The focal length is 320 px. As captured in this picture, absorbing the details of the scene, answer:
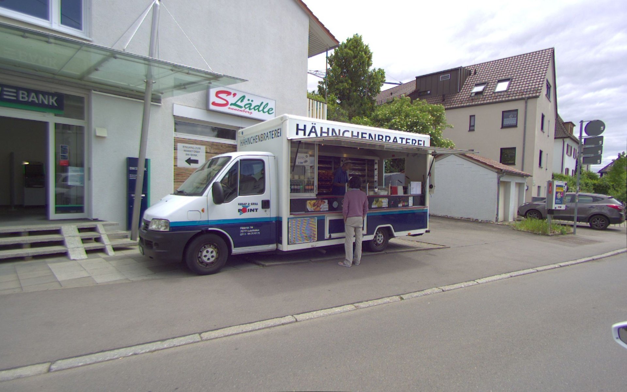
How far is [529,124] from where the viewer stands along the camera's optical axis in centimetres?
2389

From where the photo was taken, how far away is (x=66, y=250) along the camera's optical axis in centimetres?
594

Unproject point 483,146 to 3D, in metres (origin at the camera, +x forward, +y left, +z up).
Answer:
(26.01, -13.57, 4.06)

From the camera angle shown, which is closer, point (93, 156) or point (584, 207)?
point (93, 156)

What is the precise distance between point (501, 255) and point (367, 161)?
13.7 ft

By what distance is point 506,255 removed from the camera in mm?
7738

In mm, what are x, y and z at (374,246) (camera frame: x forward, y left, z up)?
(7388, -1337, -1058)

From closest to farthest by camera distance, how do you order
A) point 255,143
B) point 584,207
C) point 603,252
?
point 255,143 < point 603,252 < point 584,207

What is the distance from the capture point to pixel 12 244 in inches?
257

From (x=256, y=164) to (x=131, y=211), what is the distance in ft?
10.8

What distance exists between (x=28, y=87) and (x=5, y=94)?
419 millimetres

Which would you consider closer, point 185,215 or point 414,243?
point 185,215

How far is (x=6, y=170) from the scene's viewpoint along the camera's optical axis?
29.9 ft

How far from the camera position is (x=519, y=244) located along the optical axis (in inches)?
369

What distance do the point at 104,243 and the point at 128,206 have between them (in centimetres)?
176

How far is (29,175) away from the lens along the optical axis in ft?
32.8

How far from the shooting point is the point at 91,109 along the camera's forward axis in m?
7.47

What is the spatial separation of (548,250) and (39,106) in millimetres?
12986

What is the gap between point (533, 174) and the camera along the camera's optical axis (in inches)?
990

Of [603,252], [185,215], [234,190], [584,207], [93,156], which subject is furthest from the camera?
[584,207]

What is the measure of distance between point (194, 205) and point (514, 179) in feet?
66.0

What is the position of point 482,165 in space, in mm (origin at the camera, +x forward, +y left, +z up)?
(15395, -7974, 1499)
